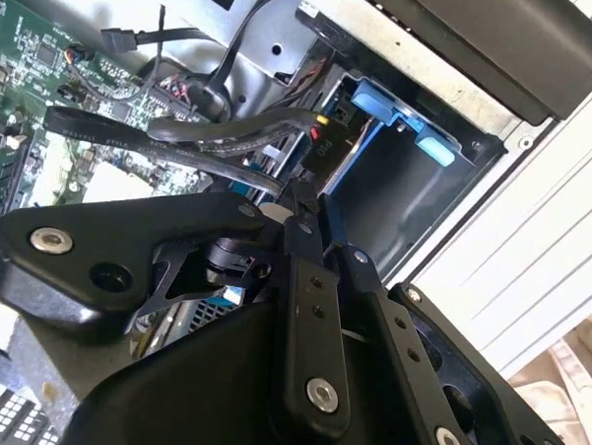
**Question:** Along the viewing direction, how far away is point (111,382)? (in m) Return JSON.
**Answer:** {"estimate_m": 0.058}

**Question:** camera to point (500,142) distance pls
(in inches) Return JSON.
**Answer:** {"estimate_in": 5.8}

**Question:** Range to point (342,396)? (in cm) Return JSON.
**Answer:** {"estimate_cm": 6.6}

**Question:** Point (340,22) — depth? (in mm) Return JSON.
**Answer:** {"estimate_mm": 128}

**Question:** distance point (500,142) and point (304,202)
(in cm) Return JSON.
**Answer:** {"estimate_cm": 7.9}

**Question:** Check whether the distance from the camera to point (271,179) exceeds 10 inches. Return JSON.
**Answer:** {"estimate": false}

